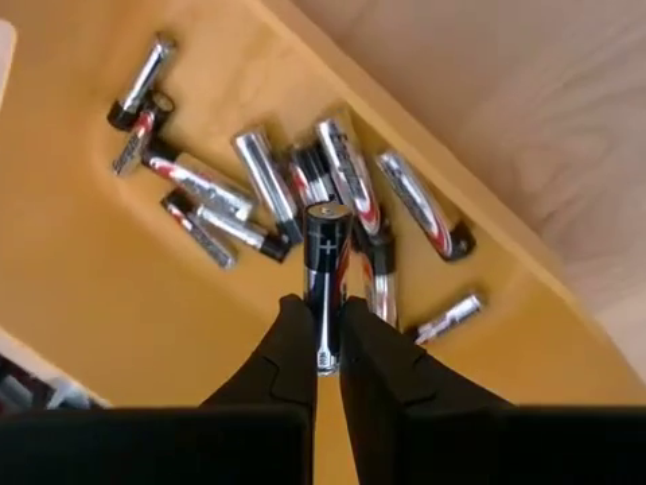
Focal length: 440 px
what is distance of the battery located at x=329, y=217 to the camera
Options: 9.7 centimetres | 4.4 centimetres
9.7 centimetres
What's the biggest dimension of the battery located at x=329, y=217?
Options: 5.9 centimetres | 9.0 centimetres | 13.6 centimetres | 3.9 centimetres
3.9 centimetres
